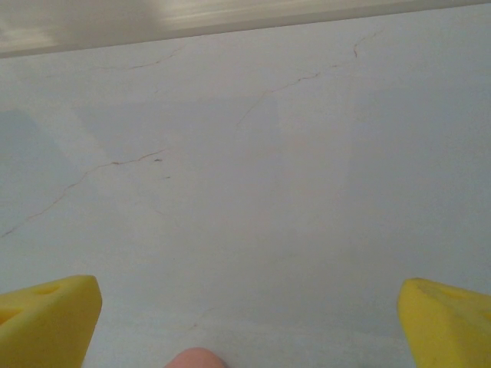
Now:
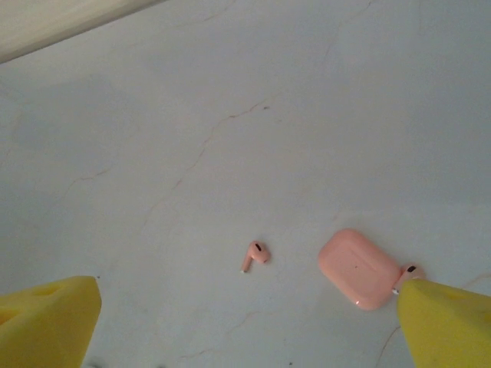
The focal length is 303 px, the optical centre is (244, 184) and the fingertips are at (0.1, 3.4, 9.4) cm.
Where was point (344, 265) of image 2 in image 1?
out of view
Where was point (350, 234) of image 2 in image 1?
[202, 361]
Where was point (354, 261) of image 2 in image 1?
out of view
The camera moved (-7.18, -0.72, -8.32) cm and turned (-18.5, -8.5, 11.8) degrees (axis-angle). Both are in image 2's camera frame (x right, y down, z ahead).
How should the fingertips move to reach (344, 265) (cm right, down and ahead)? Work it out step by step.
In image 1: out of view, so can't triangulate
Depth by eye ≈ 23.8 cm
Right of the camera = (x - centre x) × depth / focal length = (344 - 244) × 23.8 / 303 = 7.9 cm
Down from the camera = (y - centre y) × depth / focal length = (265 - 184) × 23.8 / 303 = 6.4 cm
From the fingertips = (right, down, depth) - fingertips = (7.9, 6.4, 23.8) - (0.1, 3.4, 9.4) = (7.8, 3.0, 14.4) cm
Would the fingertips close on that exact spot? no
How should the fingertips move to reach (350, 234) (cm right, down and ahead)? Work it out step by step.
In image 1: (202, 361)
Lens distortion: small
With the camera's turn undone = (202, 361) rotated by (18.5, 8.5, -11.8) degrees = (273, 247)
Parallax in x = 273 - 350 = -77 px
Pixels from centre = 273 - 244 = 29 px
Depth = (focal length × move right - pixels from centre × move ahead) / parallax = (303 × (-7.18) - 29 × (-8.32)) / (-77) = (-2175.54 - (-241.28)) / (-77) = -1934.26 / (-77) = 25.1 cm
Right of the camera ≈ 9.0 cm
Down from the camera ≈ 4.3 cm
From the fingertips = (right, down, depth) - fingertips = (9.0, 4.3, 25.1) - (0.1, 3.4, 9.4) = (8.9, 0.9, 15.7) cm
Would the fingertips close on that exact spot? no
